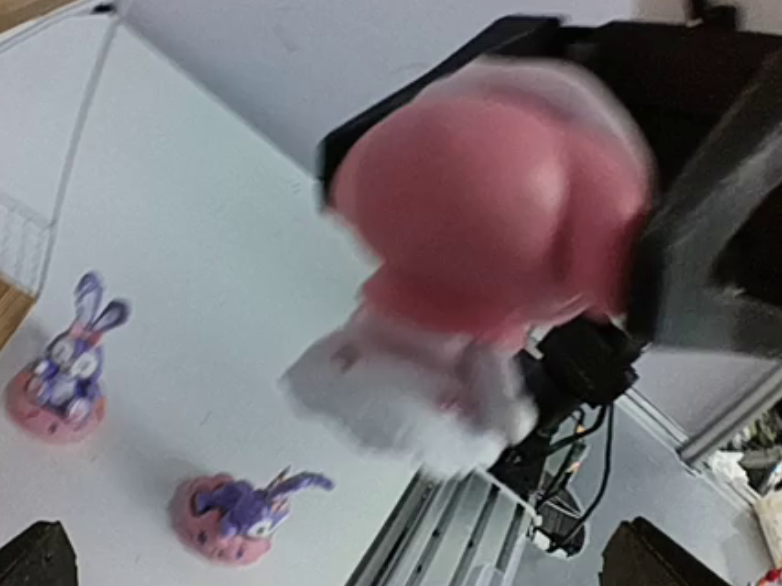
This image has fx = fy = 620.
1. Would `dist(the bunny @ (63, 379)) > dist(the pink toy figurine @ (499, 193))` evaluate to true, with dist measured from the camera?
yes
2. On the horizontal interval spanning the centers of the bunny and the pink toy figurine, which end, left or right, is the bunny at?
left
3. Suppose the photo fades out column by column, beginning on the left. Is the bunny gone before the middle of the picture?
yes
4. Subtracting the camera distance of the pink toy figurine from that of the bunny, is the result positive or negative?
positive
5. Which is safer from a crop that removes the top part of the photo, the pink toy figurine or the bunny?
the bunny
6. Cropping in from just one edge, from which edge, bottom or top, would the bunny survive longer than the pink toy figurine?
top
